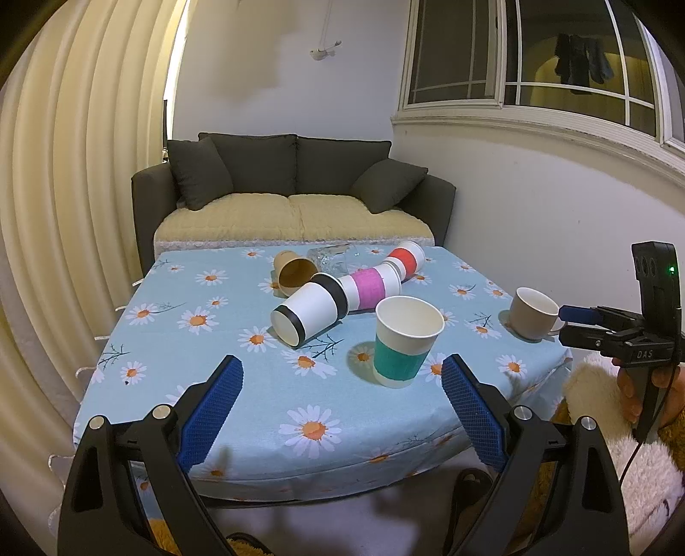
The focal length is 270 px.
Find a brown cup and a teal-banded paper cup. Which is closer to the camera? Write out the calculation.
Brown cup: pixel (293, 269), depth ≈ 43.6 cm
Teal-banded paper cup: pixel (410, 325), depth ≈ 27.2 cm
Compare the depths: 27.2 < 43.6
Closer to the camera: teal-banded paper cup
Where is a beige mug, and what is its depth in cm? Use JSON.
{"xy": [534, 313], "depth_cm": 36.5}
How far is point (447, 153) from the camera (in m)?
1.073
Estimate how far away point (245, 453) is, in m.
0.198
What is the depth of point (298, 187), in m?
1.363
